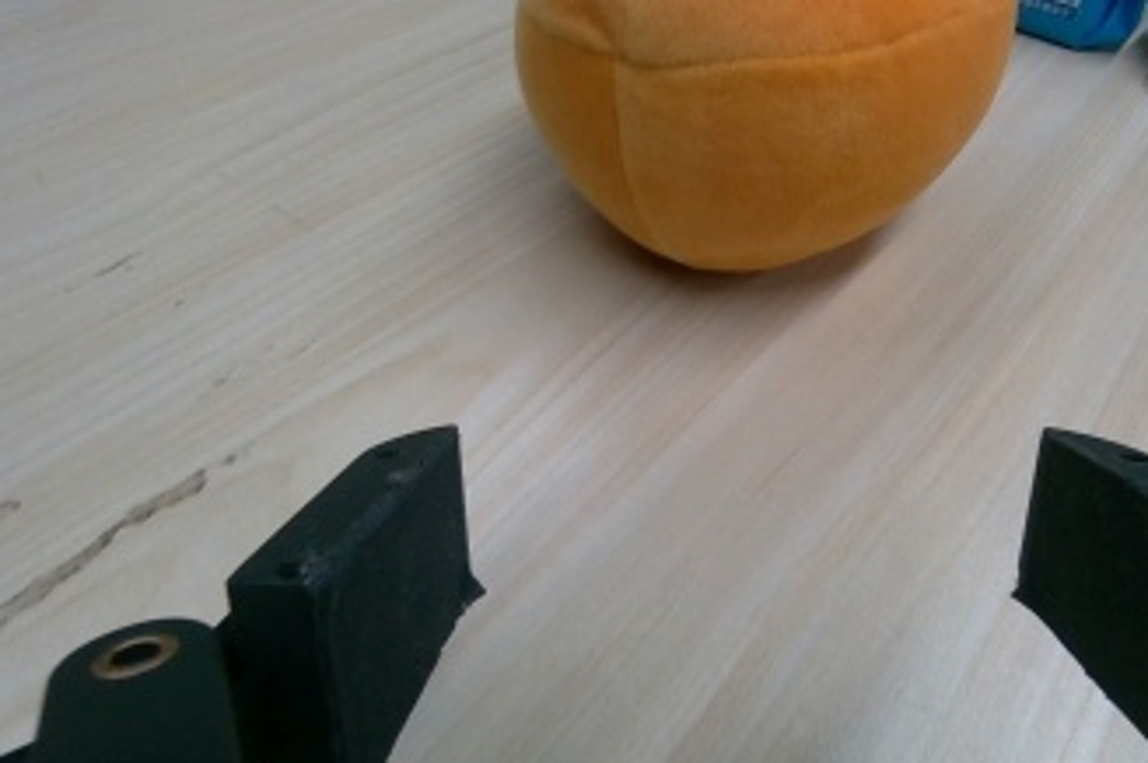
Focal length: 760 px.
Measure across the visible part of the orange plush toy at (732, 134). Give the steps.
Real size ≈ 10.4 cm
Edges: (544, 134), (967, 134)
Size in pixels = 967 − 544 = 423 px
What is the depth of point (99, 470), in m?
0.172
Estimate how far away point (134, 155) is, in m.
0.244
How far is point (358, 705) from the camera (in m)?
0.070
